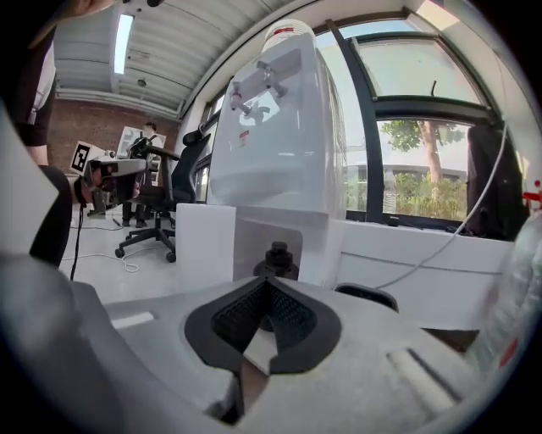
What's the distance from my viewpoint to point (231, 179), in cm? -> Around 22 cm
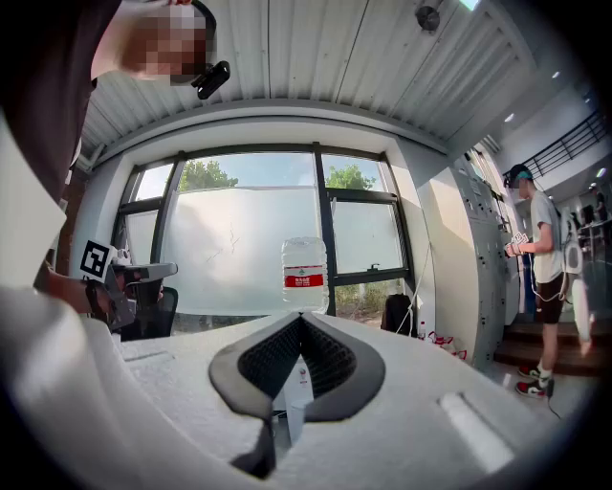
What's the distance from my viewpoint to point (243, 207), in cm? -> Around 133 cm
